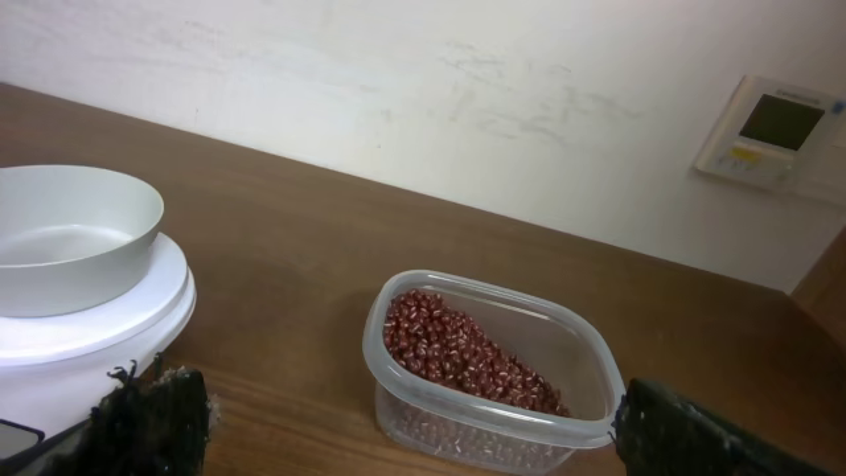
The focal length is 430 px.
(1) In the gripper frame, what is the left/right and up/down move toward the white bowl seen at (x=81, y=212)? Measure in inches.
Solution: 9.7in to the left, 1.6in down
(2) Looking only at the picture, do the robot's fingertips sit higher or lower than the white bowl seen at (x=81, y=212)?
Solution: Lower
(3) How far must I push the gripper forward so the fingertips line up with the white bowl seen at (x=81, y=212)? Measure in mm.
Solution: Approximately 213mm
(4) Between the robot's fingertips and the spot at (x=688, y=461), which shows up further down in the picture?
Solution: The spot at (x=688, y=461)
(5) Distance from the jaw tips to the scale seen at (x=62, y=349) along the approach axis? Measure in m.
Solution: Approximately 0.115m
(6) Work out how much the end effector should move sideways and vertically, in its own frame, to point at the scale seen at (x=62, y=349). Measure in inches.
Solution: 7.8in to the left, 3.3in down
